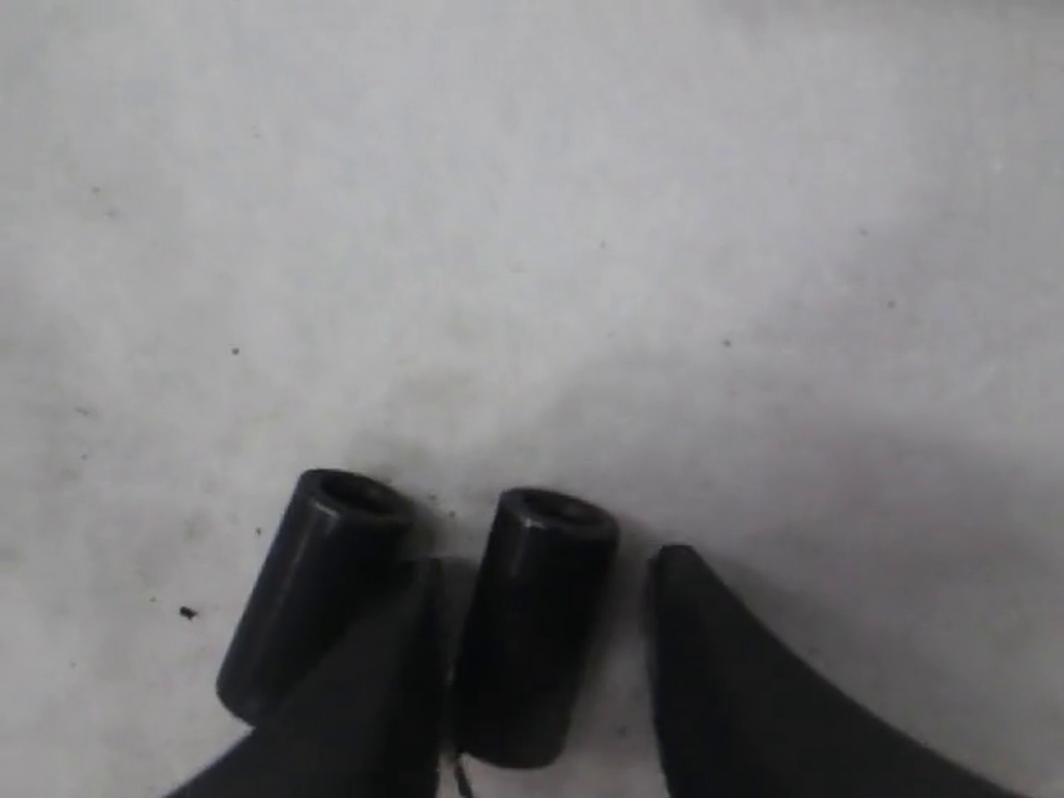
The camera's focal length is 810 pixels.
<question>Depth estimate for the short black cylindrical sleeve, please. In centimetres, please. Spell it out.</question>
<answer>eleven centimetres</answer>
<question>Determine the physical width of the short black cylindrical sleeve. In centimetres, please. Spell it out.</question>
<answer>two centimetres</answer>
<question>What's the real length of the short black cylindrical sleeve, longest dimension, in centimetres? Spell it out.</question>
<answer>four centimetres</answer>
